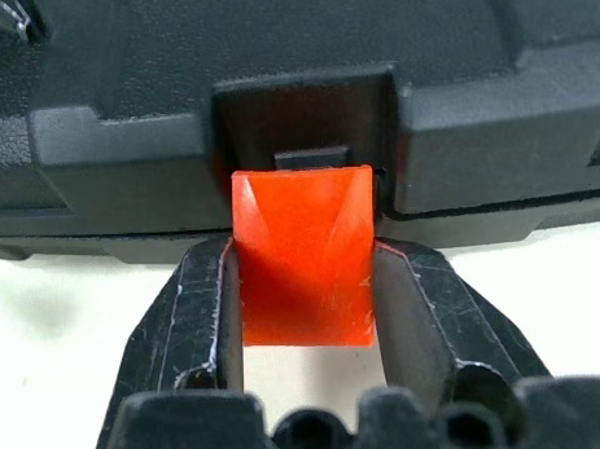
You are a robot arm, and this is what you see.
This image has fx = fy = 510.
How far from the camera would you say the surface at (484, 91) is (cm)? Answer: Approx. 8.5 cm.
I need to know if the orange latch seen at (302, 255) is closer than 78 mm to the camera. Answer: No.
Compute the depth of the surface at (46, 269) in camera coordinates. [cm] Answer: Approx. 15.8 cm.
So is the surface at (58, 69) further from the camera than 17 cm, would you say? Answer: No.
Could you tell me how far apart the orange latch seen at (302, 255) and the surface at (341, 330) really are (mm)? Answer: Approx. 18 mm.
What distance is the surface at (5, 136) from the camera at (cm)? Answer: Approx. 9.8 cm.
